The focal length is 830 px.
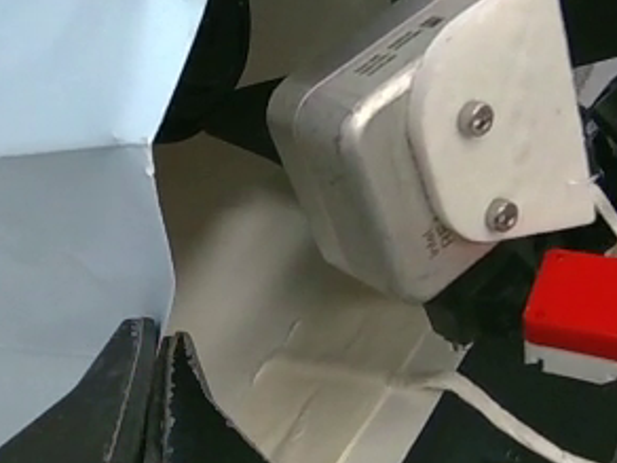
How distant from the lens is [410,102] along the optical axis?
0.13m

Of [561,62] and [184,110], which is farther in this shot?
[184,110]

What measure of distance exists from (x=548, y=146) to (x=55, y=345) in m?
0.10

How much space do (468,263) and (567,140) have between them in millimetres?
27

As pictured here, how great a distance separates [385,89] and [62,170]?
54 millimetres

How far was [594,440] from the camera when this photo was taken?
503 mm

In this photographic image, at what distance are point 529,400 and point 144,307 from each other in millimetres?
390

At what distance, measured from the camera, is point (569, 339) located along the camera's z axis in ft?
0.49

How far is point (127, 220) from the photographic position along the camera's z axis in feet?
0.44

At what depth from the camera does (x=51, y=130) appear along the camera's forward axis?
0.14 meters

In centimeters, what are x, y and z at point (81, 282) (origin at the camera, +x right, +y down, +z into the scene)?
(-4.2, 0.9, 15.0)

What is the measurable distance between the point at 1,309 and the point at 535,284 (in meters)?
0.11

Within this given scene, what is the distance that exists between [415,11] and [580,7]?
69 millimetres

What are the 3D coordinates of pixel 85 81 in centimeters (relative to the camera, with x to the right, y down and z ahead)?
(-3.7, -2.5, 13.6)

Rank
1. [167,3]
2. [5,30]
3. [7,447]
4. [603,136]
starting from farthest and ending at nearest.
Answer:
[603,136], [5,30], [167,3], [7,447]

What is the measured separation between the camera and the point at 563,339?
149 mm

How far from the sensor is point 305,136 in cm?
14.2

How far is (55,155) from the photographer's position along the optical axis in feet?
0.44

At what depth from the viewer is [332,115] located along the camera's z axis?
135 millimetres

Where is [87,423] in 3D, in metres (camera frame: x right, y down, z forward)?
(-0.026, 0.022, 0.094)

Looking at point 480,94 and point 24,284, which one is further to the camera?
point 24,284

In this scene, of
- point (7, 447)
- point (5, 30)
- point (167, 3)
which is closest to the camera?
point (7, 447)

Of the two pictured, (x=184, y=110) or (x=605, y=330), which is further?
(x=184, y=110)
